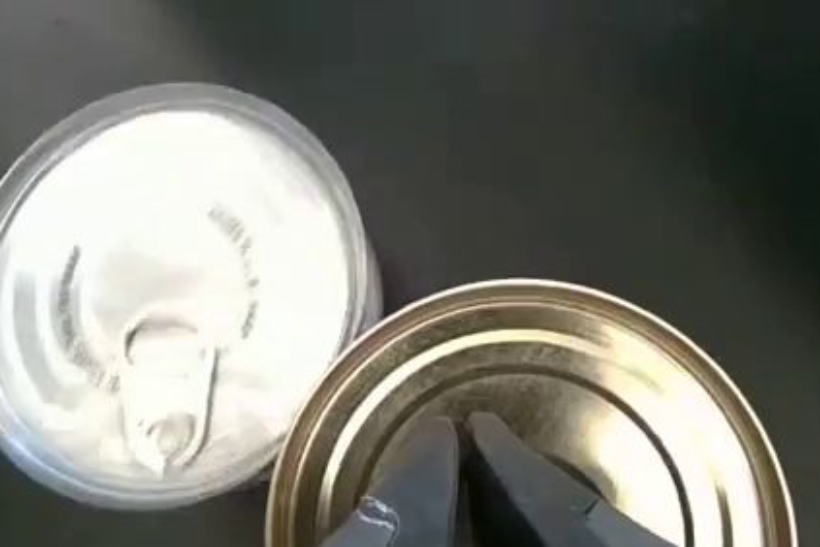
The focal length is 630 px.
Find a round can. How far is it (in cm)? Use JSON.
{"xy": [167, 258], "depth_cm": 12.0}
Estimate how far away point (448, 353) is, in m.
0.111
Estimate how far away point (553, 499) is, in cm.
7.5
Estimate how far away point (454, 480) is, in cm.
8.3
